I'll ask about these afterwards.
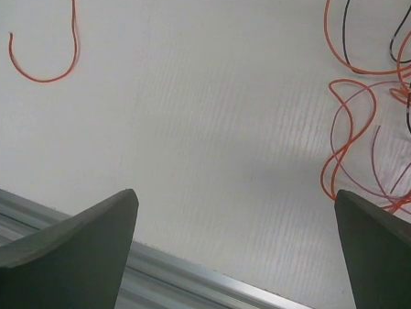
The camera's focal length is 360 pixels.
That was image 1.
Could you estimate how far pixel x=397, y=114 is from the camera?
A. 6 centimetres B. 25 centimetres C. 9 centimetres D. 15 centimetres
B
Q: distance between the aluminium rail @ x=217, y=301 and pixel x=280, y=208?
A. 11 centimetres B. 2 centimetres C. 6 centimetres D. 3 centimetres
A
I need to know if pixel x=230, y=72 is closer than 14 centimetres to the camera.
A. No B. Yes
A
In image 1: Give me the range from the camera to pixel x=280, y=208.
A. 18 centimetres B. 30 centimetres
B
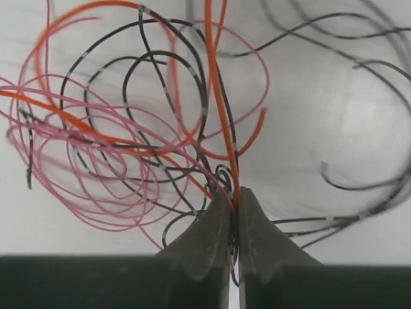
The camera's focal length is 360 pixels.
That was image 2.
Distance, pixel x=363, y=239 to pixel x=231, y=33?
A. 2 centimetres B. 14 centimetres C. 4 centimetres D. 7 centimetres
B
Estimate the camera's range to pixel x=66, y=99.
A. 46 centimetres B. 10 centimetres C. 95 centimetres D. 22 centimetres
D
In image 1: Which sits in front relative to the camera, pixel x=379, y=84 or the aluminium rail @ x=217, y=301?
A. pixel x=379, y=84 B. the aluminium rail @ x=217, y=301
A
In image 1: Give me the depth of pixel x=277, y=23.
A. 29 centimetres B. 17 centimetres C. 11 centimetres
A
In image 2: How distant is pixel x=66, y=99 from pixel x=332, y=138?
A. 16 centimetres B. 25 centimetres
A
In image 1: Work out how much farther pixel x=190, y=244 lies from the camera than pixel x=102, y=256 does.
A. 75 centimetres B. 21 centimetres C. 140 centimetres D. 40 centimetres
B
